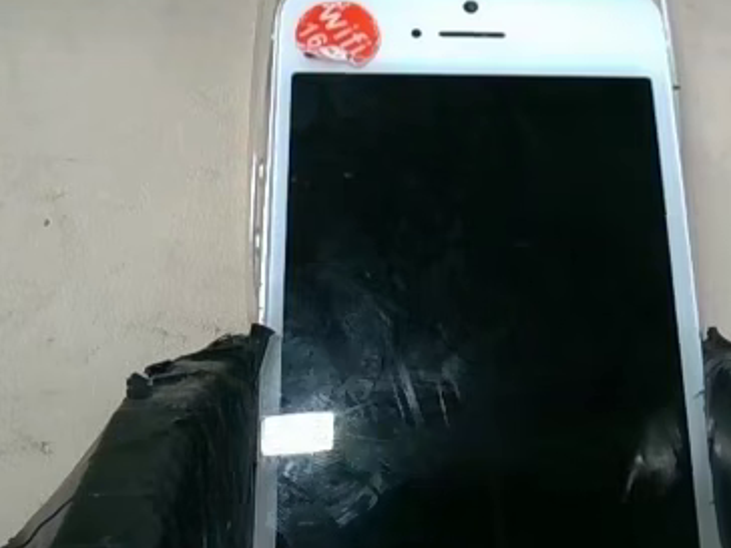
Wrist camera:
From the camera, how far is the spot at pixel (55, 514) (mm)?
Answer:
63 millimetres.
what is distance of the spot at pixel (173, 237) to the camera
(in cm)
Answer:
11.9 centimetres.
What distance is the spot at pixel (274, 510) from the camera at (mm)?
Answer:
96 millimetres.
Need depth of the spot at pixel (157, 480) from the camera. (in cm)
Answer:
6.4 centimetres.
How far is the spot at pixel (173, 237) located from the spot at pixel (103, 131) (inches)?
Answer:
0.8 inches.
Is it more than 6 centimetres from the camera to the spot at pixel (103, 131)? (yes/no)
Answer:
Yes.
